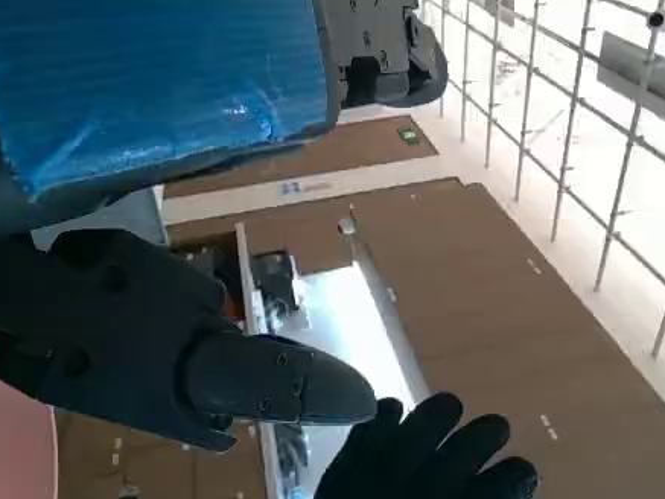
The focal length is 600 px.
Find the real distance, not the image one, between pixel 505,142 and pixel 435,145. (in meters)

0.562

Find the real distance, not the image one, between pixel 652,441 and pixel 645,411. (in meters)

0.154

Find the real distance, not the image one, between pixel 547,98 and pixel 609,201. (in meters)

0.868

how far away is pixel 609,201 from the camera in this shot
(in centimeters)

350.4

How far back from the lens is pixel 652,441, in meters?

2.313

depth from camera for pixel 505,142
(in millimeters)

4489

